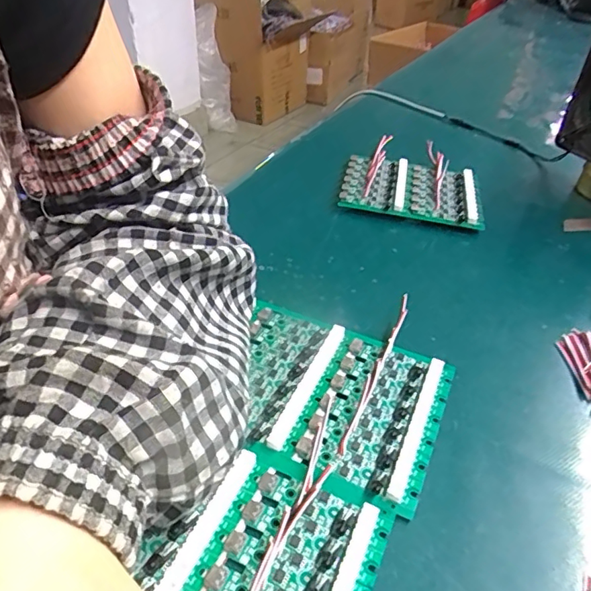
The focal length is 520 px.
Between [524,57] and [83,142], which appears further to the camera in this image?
[524,57]

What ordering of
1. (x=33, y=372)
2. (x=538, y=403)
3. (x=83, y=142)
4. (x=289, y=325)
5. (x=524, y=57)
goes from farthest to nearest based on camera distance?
1. (x=524, y=57)
2. (x=289, y=325)
3. (x=538, y=403)
4. (x=83, y=142)
5. (x=33, y=372)

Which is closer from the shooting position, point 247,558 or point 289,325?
point 247,558

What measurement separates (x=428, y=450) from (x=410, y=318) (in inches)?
4.21

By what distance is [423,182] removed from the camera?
19.26 inches

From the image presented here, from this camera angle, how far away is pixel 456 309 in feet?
1.194

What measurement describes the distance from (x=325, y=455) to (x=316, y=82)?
2.740 meters

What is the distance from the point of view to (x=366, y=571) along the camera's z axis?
0.219 m

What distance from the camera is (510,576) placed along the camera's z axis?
224 millimetres

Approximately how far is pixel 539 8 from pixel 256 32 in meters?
1.224

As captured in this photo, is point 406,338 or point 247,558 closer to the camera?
point 247,558

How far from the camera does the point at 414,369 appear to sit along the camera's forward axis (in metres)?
0.307

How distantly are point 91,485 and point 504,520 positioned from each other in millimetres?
187

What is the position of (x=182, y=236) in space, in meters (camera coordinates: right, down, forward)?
(-0.058, -0.031, 0.268)

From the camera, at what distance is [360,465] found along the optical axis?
258 millimetres

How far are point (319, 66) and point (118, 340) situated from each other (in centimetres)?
268.8

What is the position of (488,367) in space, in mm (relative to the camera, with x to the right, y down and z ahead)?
(119, 45, 321)

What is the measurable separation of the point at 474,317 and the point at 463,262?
0.074 meters

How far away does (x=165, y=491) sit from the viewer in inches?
7.86

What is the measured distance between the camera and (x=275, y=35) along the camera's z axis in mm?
2147

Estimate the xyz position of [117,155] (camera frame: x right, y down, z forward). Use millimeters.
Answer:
(-87, -68, 254)

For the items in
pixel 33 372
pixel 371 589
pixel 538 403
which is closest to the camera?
pixel 33 372

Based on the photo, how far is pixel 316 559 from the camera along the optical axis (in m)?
0.222
